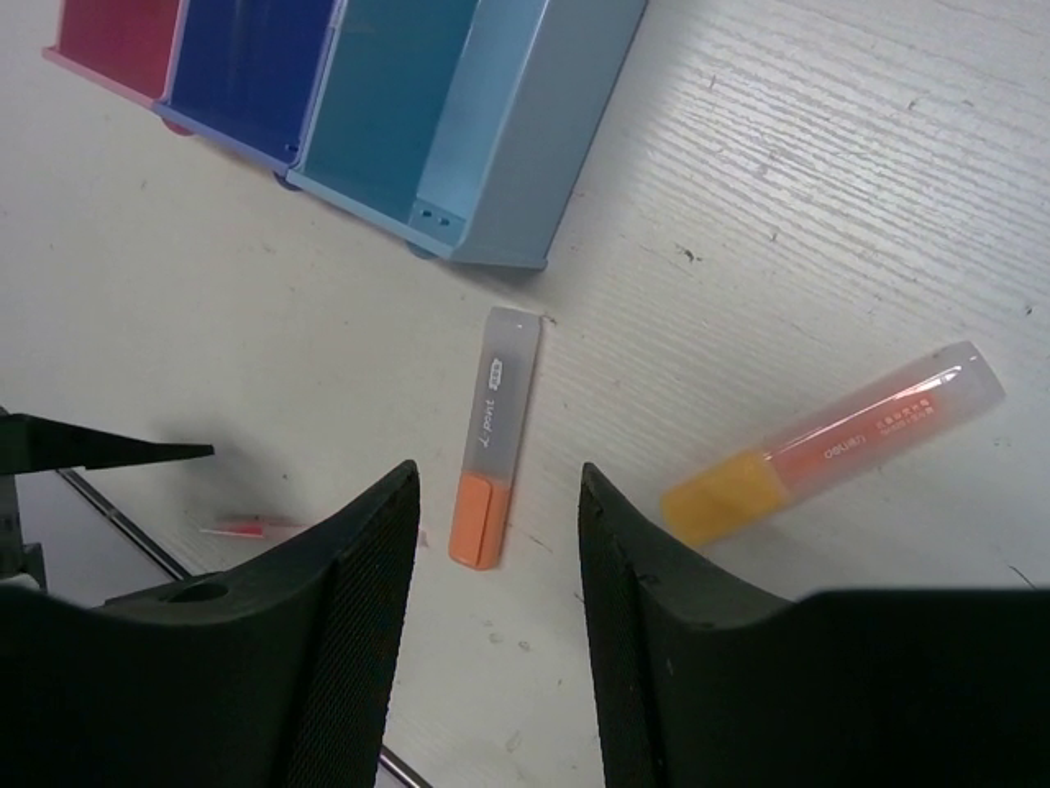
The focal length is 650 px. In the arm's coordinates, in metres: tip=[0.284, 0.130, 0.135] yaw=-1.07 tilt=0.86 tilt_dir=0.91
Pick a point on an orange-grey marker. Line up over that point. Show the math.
Orange-grey marker: pixel (512, 332)
Going straight down, the gripper lands at: (638, 414)
Offset right in the picture ≈ -0.052 m
Offset up in the picture ≈ 0.032 m
Picture right, in the arm's axes = (cos(yaw), sin(yaw)) = (cos(-1.07), sin(-1.07)) = (0.480, -0.877)
Picture up, in the arm's axes = (-sin(yaw), cos(yaw)) = (0.877, 0.480)
Move = offset right × picture right + offset up × picture up = -0.052 × (0.480, -0.877) + 0.032 × (0.877, 0.480) = (0.003, 0.061) m
Target = tip + move = (0.284, 0.130) + (0.003, 0.061) = (0.287, 0.191) m
Distance to move = √(0.003² + 0.061²) = 0.061 m
Lined up before moving (within 0.02 m)? 0.061 ≥ 0.02, so no
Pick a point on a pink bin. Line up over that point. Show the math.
Pink bin: pixel (118, 41)
Going straight down, the gripper lands at: (638, 414)
Offset right in the picture ≈ -0.233 m
Offset up in the picture ≈ 0.163 m
Picture right, in the arm's axes = (cos(yaw), sin(yaw)) = (cos(-1.07), sin(-1.07)) = (0.480, -0.877)
Picture up, in the arm's axes = (-sin(yaw), cos(yaw)) = (0.877, 0.480)
Move = offset right × picture right + offset up × picture up = -0.233 × (0.480, -0.877) + 0.163 × (0.877, 0.480) = (0.031, 0.283) m
Target = tip + move = (0.284, 0.130) + (0.031, 0.283) = (0.315, 0.413) m
Distance to move = √(0.031² + 0.283²) = 0.285 m
Lined up before moving (within 0.02 m)? 0.285 ≥ 0.02, so no
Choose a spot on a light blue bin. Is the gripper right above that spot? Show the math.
Light blue bin: pixel (456, 110)
Going straight down, the gripper lands at: (638, 414)
Offset right in the picture ≈ -0.080 m
Offset up in the picture ≈ 0.126 m
Picture right, in the arm's axes = (cos(yaw), sin(yaw)) = (cos(-1.07), sin(-1.07)) = (0.480, -0.877)
Picture up, in the arm's axes = (-sin(yaw), cos(yaw)) = (0.877, 0.480)
Move = offset right × picture right + offset up × picture up = -0.080 × (0.480, -0.877) + 0.126 × (0.877, 0.480) = (0.072, 0.131) m
Target = tip + move = (0.284, 0.130) + (0.072, 0.131) = (0.356, 0.261) m
Distance to move = √(0.072² + 0.131²) = 0.149 m
Lined up (within 0.02 m)? 0.149 ≥ 0.02, so no
